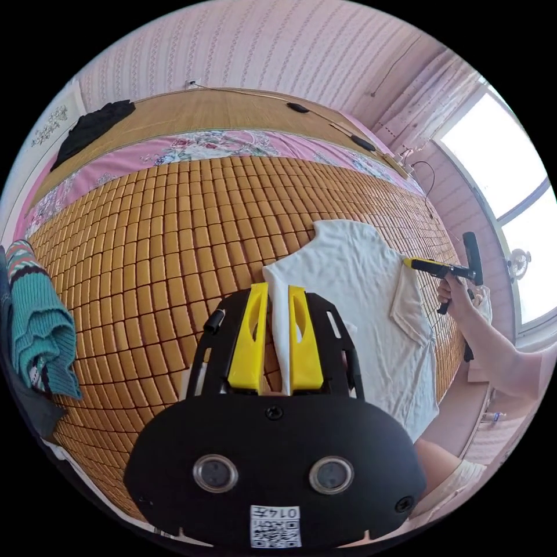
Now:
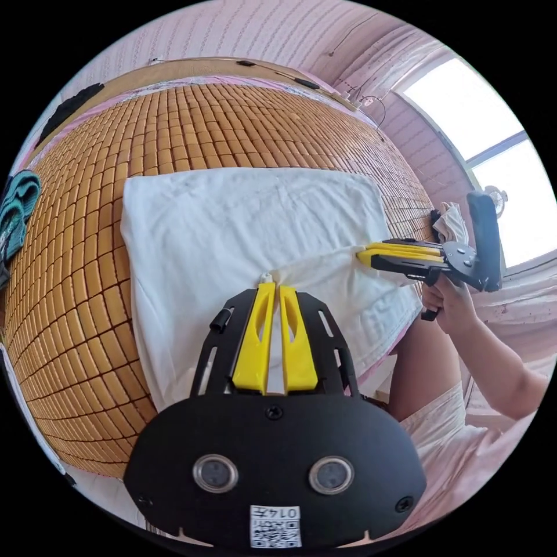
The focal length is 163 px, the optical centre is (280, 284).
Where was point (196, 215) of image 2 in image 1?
hidden
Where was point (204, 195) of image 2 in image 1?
hidden
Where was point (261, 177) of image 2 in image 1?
[367, 366]
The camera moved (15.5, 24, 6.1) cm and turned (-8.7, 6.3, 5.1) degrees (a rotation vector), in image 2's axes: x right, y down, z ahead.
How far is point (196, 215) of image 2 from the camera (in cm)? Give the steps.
Match in image 1: hidden, so can't triangulate
Estimated depth ≈ 15.9 cm
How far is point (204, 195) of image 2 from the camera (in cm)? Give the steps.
Match in image 1: hidden, so can't triangulate
Estimated depth ≈ 16.7 cm
